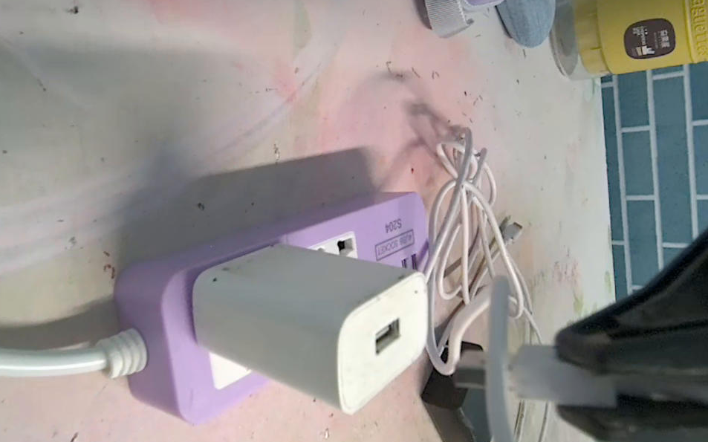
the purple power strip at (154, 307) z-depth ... 15.6 cm
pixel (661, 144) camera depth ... 69.4 cm
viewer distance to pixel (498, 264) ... 41.2 cm
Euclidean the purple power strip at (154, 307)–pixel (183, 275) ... 1.2 cm
